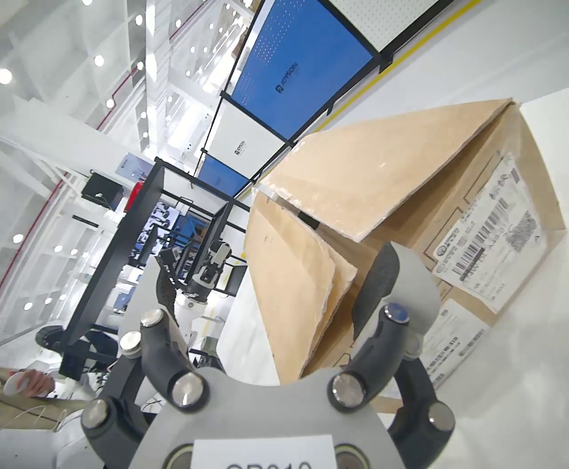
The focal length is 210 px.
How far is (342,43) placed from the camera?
1.757 meters

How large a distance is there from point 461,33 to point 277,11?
141.1 centimetres

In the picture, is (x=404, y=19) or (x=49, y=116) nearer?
(x=404, y=19)

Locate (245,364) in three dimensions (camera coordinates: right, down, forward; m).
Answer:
(-0.072, 0.326, 0.549)

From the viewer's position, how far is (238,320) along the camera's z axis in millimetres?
711

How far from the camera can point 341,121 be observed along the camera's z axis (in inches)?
84.58

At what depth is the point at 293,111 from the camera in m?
2.607

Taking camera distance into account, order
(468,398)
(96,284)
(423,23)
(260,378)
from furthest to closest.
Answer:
1. (423,23)
2. (96,284)
3. (260,378)
4. (468,398)

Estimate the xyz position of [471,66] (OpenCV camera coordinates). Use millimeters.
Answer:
(1079, -930, 1018)

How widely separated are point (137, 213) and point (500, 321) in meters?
1.069

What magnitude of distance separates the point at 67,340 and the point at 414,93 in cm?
219.6

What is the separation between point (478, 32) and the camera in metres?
1.039

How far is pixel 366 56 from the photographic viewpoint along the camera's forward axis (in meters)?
1.786

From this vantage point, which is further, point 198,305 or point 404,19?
point 404,19

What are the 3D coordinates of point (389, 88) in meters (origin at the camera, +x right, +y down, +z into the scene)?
(0.932, -1.196, 1.629)

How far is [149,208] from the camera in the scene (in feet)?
3.473

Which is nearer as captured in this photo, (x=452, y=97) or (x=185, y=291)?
(x=185, y=291)

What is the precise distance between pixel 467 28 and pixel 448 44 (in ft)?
0.438

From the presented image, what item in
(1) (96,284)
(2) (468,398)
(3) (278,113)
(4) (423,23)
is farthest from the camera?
(3) (278,113)

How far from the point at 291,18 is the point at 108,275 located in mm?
2335

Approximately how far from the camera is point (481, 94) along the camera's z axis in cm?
91.8

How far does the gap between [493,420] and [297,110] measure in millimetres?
2959

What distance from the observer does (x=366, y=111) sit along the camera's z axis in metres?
1.813
